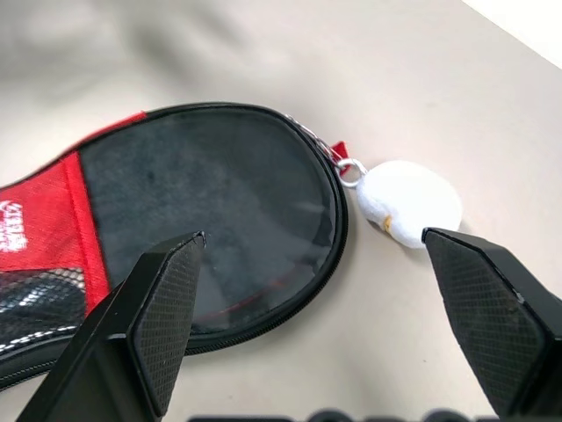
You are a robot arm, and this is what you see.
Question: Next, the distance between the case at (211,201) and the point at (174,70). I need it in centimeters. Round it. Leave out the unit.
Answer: 14

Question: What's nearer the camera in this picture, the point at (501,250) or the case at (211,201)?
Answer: point at (501,250)

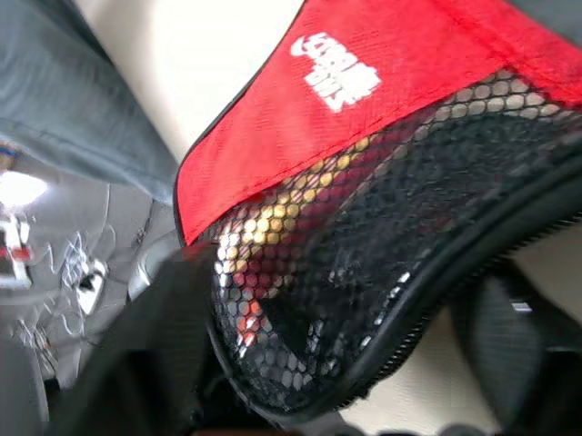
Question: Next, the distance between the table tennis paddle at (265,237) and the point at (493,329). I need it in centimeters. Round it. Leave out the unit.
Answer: 7

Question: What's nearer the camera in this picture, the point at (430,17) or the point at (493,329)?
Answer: point at (493,329)

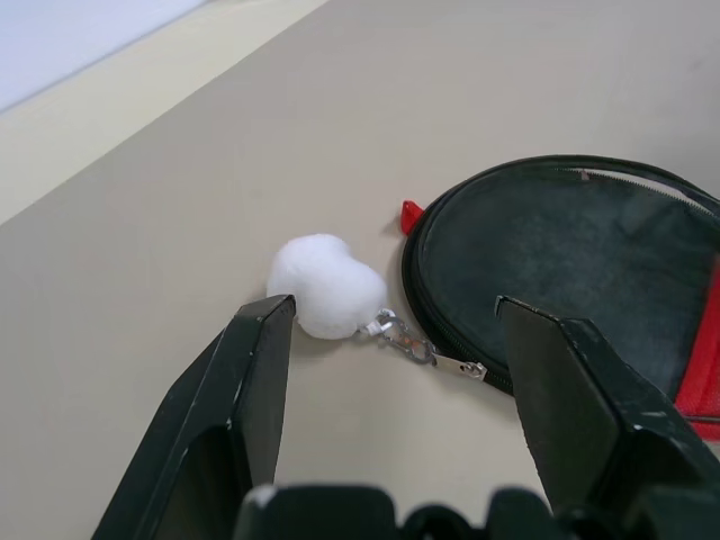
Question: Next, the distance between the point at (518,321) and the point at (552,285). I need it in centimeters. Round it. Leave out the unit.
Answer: 13

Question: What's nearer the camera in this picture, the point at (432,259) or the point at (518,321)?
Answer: point at (518,321)

